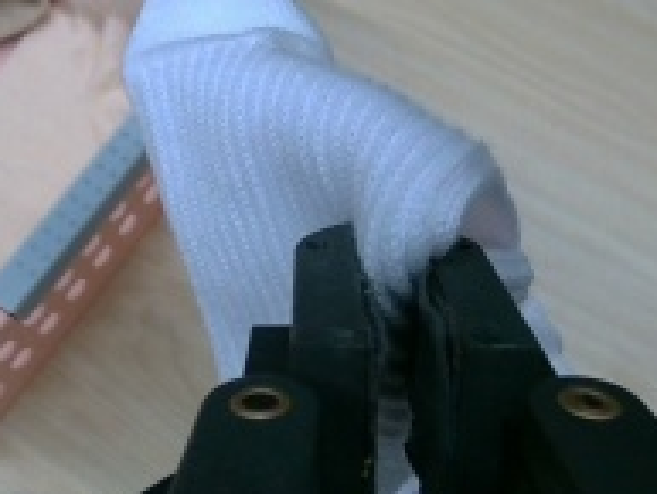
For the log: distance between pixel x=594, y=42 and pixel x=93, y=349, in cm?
24.6cm

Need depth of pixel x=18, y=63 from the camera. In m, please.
0.313m

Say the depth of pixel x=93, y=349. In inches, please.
11.0in

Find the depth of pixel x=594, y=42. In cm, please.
32.3cm

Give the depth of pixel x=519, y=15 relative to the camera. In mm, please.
328mm

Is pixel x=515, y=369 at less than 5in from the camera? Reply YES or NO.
YES

